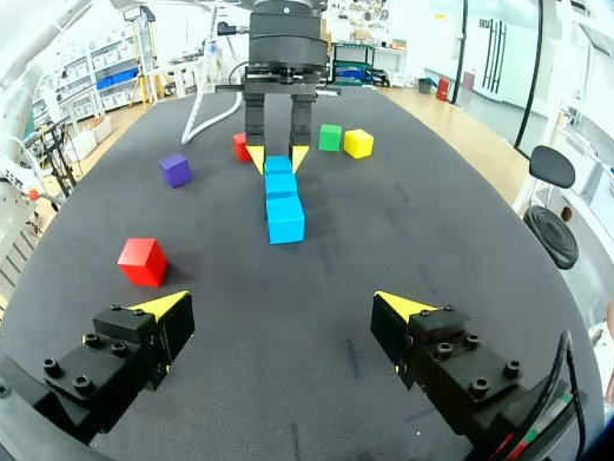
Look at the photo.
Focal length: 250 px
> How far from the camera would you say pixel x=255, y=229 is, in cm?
23.7
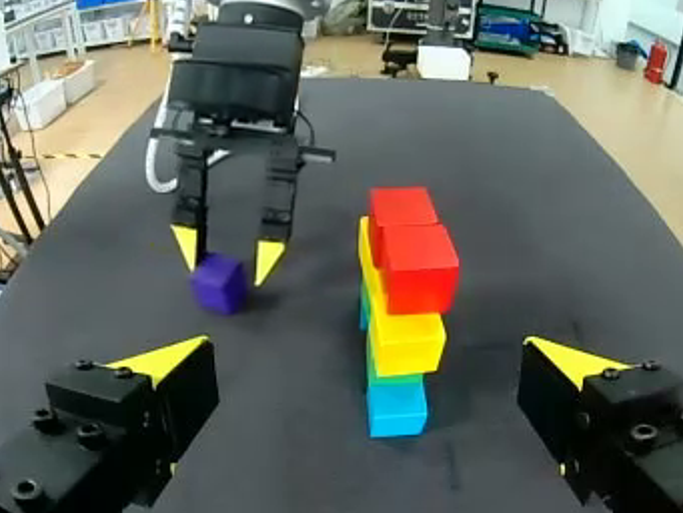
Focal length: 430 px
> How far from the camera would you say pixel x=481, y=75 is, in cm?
289.2
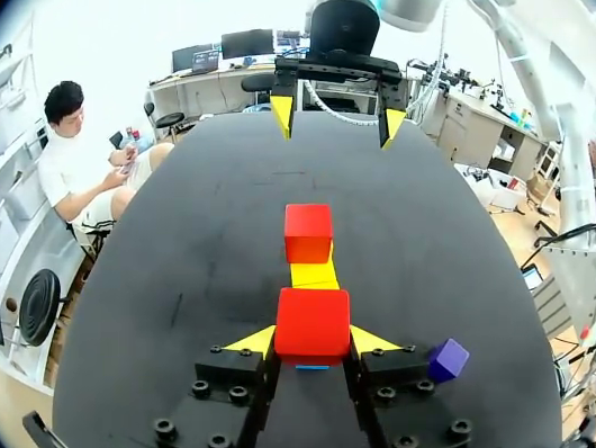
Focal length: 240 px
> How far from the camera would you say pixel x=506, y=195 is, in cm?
147.6
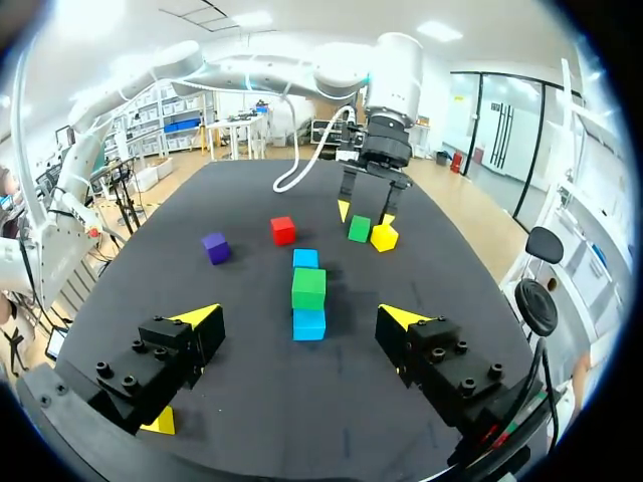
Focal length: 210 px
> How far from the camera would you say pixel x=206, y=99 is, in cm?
323.1
